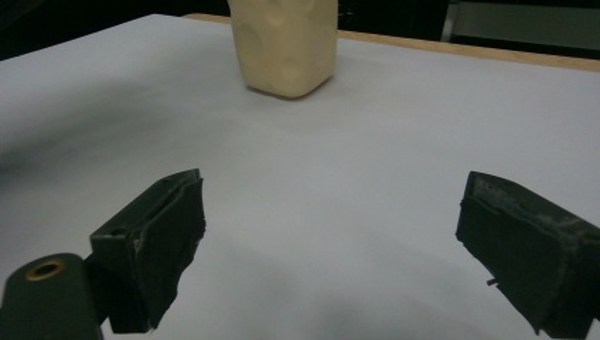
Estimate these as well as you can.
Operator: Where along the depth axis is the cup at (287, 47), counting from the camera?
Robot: I'd say 0.265 metres.
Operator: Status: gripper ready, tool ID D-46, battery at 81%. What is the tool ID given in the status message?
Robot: The tool ID is D-46.
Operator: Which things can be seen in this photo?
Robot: A pale yellow dimpled object stands on a white tabletop, with two dark gripper jaws in the foreground.
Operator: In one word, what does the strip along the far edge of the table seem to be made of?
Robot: Wood
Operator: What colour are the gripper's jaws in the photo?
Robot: Very dark green or black
